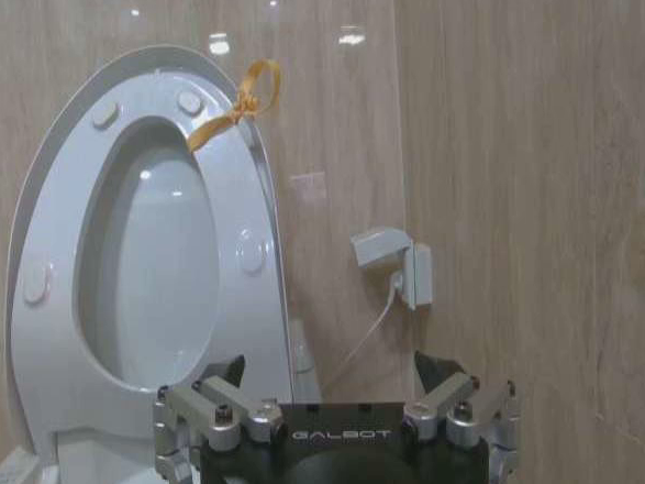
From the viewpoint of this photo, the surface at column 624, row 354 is 12.1 in away.
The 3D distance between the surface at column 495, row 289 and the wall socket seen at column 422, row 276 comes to 8.4 in.
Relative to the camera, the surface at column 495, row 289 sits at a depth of 20.1 in.
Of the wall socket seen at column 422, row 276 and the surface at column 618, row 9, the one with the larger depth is the wall socket seen at column 422, row 276.
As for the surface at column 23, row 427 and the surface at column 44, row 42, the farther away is the surface at column 44, row 42.
